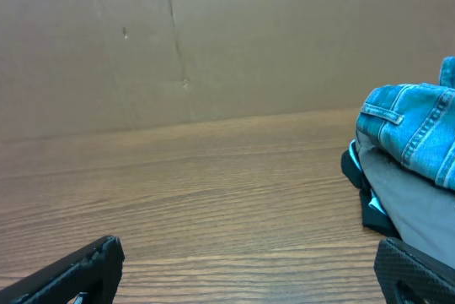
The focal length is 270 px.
Does moving the black garment located at x=375, y=220 to the image centre require decreasing its x-coordinate?
yes
For someone standing behind the camera and looking the same way, is the denim located at x=445, y=127 to their right or left?
right
